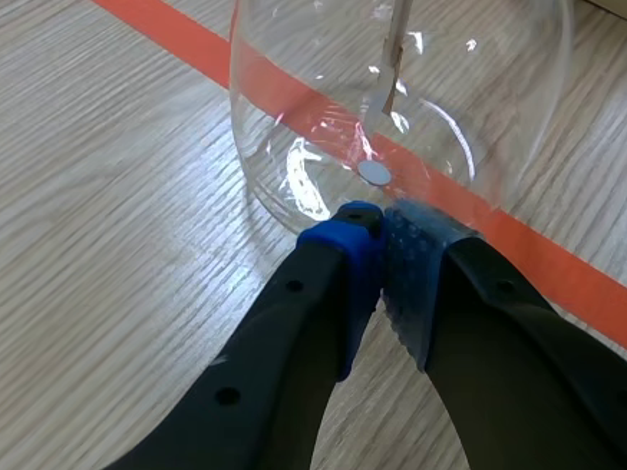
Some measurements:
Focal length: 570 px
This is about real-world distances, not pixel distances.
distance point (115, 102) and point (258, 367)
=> 165 millimetres
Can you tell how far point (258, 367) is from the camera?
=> 74 millimetres
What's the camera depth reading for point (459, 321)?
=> 98 millimetres
